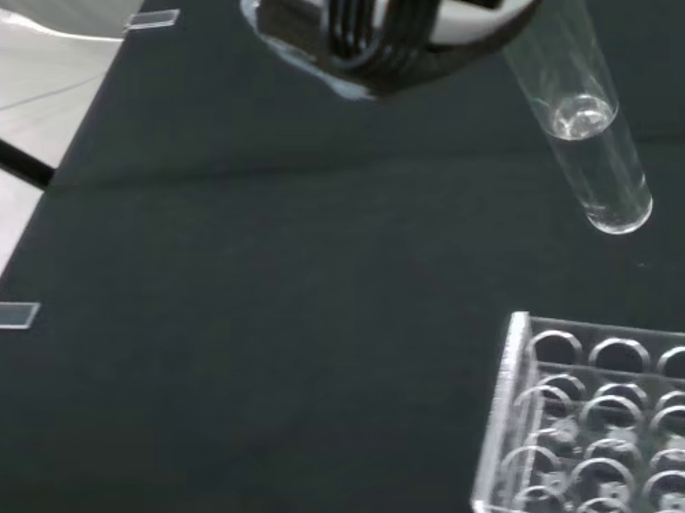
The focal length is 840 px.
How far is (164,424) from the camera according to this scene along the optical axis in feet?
1.437

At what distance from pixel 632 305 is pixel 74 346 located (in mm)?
305

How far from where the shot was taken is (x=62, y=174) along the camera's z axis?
0.586 meters

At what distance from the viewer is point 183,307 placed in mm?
483

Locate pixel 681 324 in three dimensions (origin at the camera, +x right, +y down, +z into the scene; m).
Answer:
(0.158, 0.032, 0.400)

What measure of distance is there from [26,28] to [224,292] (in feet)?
5.119

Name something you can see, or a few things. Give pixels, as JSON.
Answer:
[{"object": "clear glass tube", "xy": [582, 126]}]

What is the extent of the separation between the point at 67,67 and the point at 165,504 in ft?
4.691

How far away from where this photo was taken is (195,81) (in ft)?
2.010

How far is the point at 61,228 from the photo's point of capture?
0.553m

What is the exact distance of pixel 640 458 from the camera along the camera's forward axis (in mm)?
359

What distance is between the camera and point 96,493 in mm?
424

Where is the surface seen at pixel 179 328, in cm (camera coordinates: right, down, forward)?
(-9.3, 4.1, 47.5)

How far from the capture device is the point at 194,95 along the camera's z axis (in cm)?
60.3

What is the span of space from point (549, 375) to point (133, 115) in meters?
0.372

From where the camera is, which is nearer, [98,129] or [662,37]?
[662,37]

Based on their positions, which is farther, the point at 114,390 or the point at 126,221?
the point at 126,221

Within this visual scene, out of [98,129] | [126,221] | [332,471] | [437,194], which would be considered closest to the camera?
[332,471]
